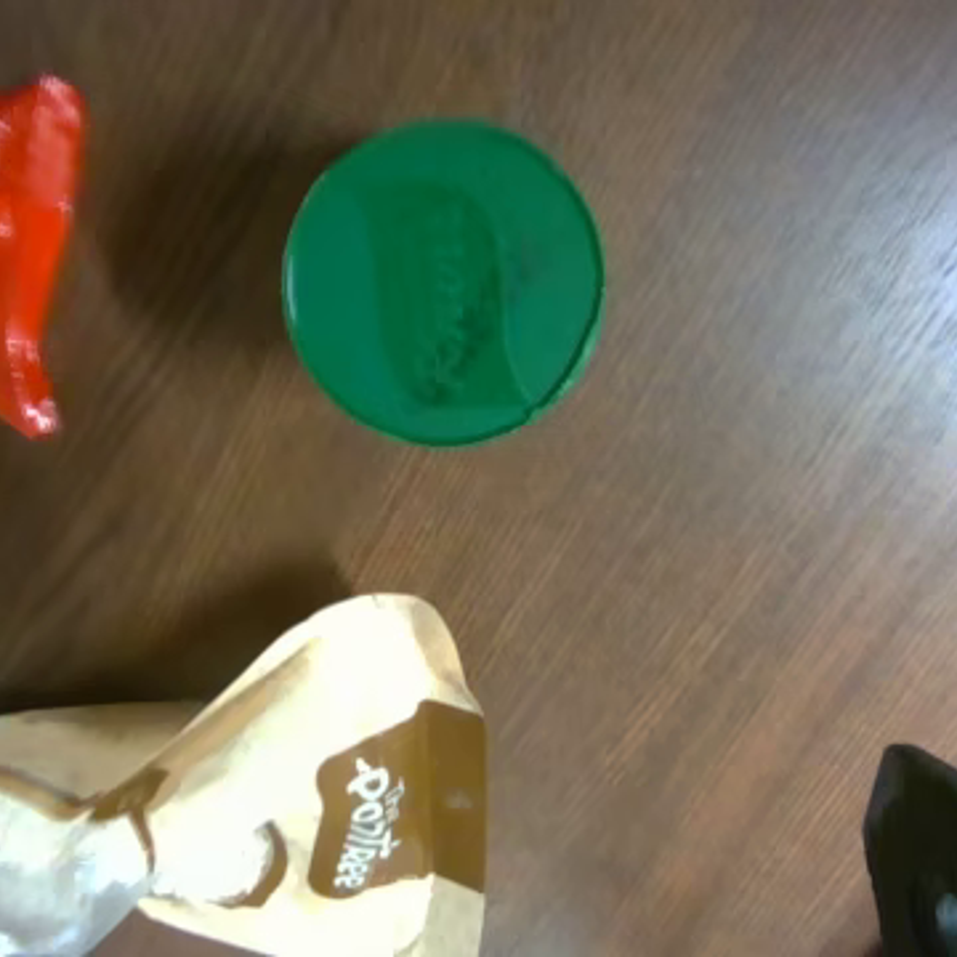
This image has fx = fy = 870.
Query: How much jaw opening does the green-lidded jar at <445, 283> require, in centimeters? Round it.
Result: 6
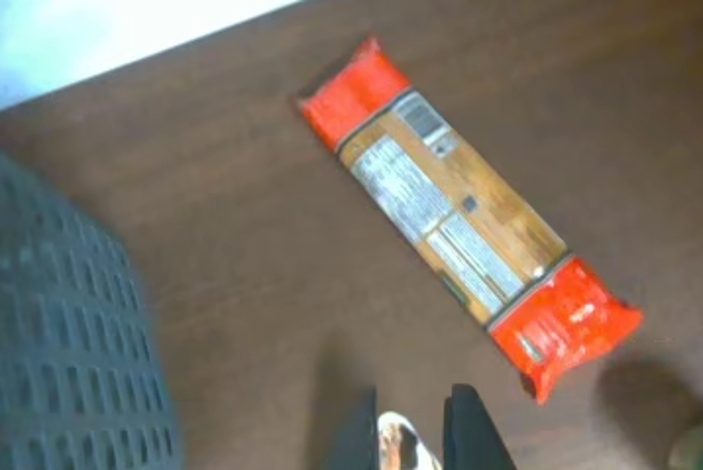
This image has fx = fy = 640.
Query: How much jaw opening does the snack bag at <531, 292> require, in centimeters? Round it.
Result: 8
